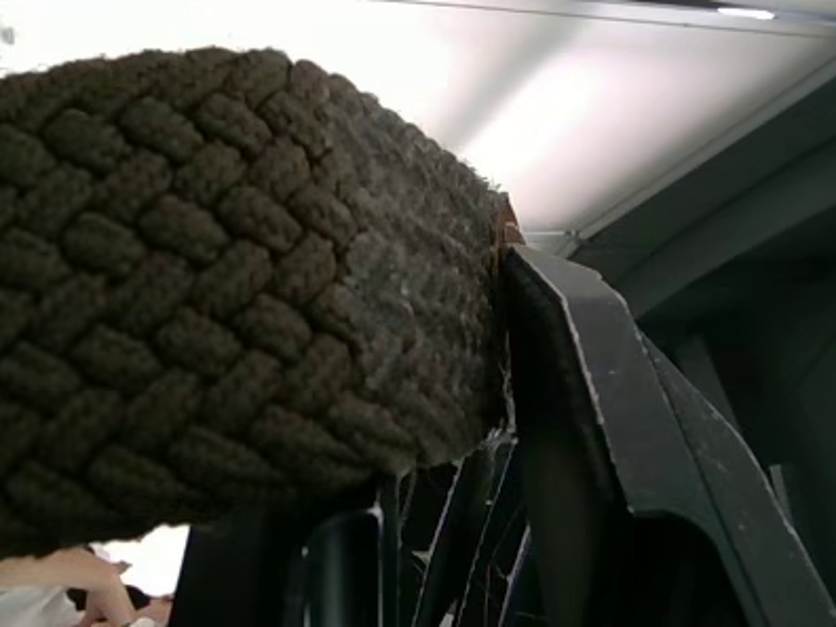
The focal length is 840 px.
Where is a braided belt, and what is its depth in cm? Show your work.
Pixel: (108, 351)
Opposite edges: (39, 72), (131, 536)
Span in pixels = sqrt((131 - 39)^2 + (536 - 72)^2) = 473 px
Actual span: about 3.6 cm
Distance = focal length * actual span / span in pixels = 840 * 3.6 / 473 = 6.4 cm
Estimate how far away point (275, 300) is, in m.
0.062
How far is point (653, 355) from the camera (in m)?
0.073
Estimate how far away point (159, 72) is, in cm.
6.7
